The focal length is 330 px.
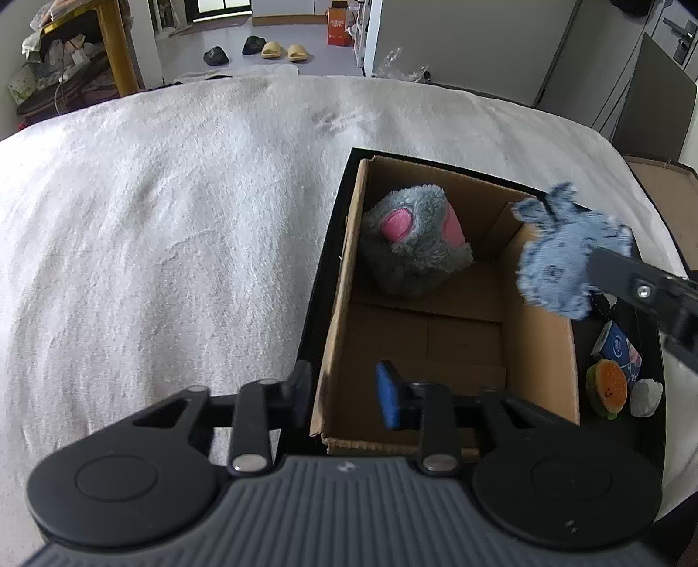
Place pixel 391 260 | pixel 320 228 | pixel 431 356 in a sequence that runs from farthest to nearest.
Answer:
pixel 320 228, pixel 431 356, pixel 391 260

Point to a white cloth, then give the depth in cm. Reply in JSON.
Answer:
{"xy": [175, 240], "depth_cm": 28.9}

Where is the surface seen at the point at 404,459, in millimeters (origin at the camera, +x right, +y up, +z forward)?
(12, -35, 61)

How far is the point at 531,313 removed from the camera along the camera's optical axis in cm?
21.4

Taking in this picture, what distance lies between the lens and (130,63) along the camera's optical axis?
2.087 feet

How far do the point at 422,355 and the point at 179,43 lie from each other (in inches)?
100.45

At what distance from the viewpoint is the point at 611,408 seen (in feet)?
0.67

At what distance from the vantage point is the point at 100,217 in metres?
0.30

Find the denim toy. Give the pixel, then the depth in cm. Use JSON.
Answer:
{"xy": [563, 257], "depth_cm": 13.4}

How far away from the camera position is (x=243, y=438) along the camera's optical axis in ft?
0.22

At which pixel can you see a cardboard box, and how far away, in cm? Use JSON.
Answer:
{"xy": [541, 349], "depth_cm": 19.2}

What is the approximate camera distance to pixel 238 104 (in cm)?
41.3

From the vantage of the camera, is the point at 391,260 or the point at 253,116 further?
the point at 253,116

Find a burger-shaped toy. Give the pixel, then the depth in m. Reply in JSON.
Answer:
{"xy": [609, 388], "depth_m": 0.210}

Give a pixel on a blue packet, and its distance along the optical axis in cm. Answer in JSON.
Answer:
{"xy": [620, 349], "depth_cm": 23.7}

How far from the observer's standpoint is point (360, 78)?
46.9cm

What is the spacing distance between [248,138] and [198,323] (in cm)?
25.4

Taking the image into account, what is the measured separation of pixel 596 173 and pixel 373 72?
44.08 inches

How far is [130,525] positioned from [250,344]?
208mm

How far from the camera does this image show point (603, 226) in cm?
11.8

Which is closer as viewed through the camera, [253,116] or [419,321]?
[419,321]

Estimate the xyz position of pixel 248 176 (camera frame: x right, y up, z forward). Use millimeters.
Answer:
(-109, 128, 337)
